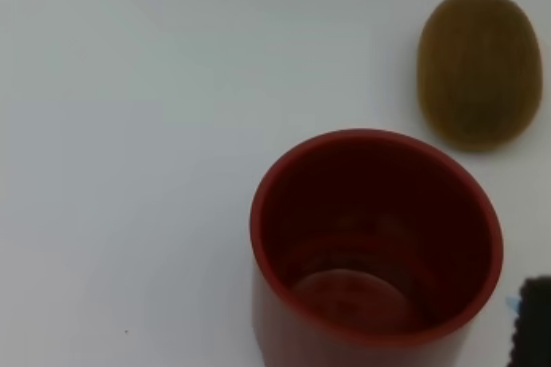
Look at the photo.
- If someone looked at this image through the back of the sheet, on which side of the red cup would they see the kiwi, left or right?
- Left.
- A tight bounding box around the red cup must grow to also include the kiwi. Which side edge has to be pushed outward, the left or right one?
- Right.
